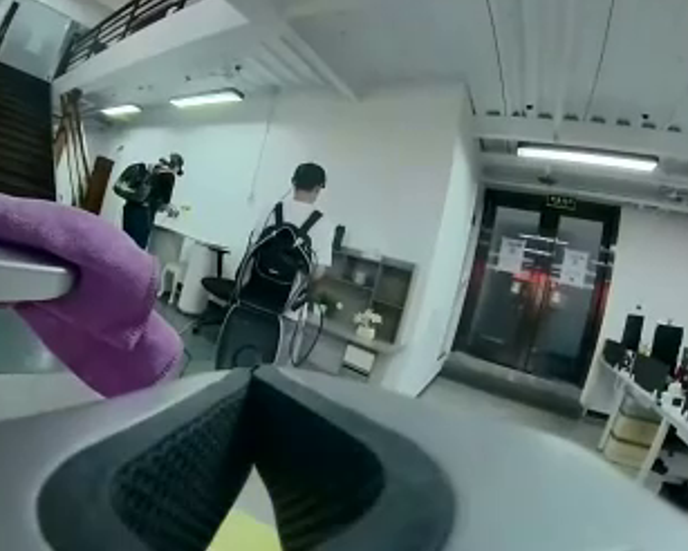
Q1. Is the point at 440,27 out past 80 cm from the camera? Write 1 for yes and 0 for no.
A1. 1

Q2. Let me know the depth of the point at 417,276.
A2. 98.5 in

